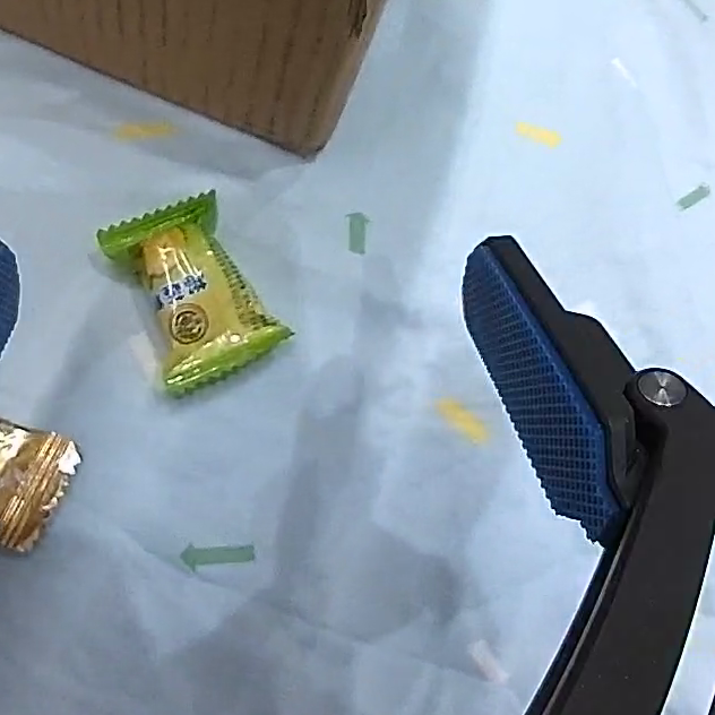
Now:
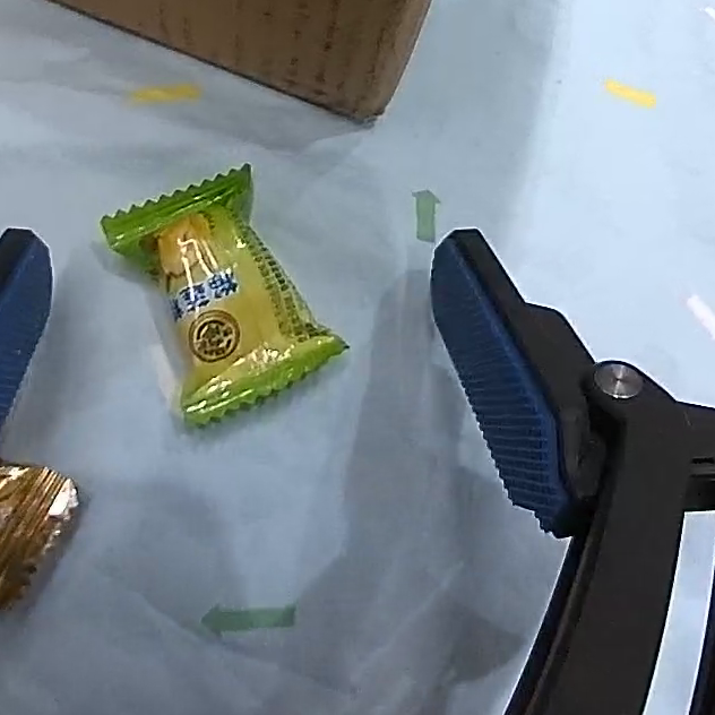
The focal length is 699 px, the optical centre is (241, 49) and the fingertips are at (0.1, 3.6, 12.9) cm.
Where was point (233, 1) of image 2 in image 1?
[203, 62]
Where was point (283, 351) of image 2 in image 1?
[242, 337]
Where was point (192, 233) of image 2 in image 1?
[170, 243]
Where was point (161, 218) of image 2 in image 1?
[144, 232]
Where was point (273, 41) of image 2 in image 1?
[234, 92]
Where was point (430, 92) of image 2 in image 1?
[363, 132]
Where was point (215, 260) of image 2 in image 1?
[189, 264]
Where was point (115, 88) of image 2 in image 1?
[104, 126]
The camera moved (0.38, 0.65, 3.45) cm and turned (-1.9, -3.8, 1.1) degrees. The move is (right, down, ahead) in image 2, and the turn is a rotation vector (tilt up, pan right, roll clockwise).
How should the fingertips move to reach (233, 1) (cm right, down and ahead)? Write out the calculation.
In image 1: (203, 62)
Lens distortion: small
With the camera's turn undone = (203, 62) rotated by (1.9, 3.8, -1.1) degrees = (249, 39)
Parallax in y = 39 - 1 = 38 px
Pixels from centre = 39 - 49 = -10 px
Depth = (focal length * move down - pixels from centre * move ahead) / parallax = (699 * 0.65 - (-10) * 3.45) / 38 = (454.35 - (-34.5)) / 38 = 488.85 / 38 = 12.9 cm
Right of the camera = (x - centre x) * depth / focal length = (233 - 241) * 12.9 / 699 = -0.1 cm
Down from the camera = (y - centre y) * depth / focal length = (1 - 49) * 12.9 / 699 = -0.9 cm
From the fingertips = (right, down, depth) - fingertips = (-0.1, -0.9, 12.9) - (0.1, 3.6, 12.9) = (-0.2, -4.5, 0.0) cm
Would closing now pinch that exact spot? no
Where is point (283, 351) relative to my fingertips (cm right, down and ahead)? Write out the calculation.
In image 1: (242, 337)
Lens distortion: too large to triangulate
Estimated depth ~ 11.5 cm
Right of the camera ~ 0.7 cm
Down from the camera ~ 5.3 cm
From the fingertips = (right, down, depth) - fingertips = (0.7, 5.3, 11.5) - (0.1, 3.6, 12.9) = (0.6, 1.7, -1.4) cm
Would closing now pinch that exact spot? maybe
